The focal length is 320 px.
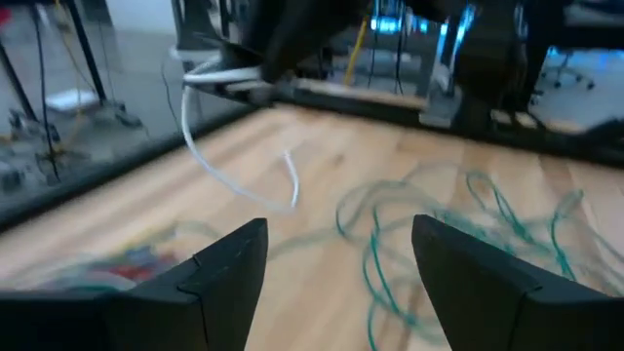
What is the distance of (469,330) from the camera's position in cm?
7.6

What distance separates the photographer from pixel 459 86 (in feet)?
1.577

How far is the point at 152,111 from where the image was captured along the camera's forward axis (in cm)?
264.0

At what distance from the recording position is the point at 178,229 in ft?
1.006

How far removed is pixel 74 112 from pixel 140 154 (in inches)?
93.47

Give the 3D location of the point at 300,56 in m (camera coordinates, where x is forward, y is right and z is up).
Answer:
(0.202, -0.009, 0.078)

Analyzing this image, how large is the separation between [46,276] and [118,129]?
2.439 m

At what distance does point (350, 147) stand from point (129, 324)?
44.4cm

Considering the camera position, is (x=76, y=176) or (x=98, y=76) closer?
(x=76, y=176)

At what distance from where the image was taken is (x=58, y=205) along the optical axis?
32.8 centimetres

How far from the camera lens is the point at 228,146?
0.467 m

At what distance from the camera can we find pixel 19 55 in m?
2.507

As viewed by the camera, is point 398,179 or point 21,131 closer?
point 398,179

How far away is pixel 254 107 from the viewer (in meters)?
0.589

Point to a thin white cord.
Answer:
(294, 179)

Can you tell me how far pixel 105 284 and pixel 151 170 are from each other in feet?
0.694

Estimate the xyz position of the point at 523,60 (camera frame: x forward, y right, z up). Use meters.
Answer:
(0.424, 0.283, 0.160)

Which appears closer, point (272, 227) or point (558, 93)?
point (272, 227)
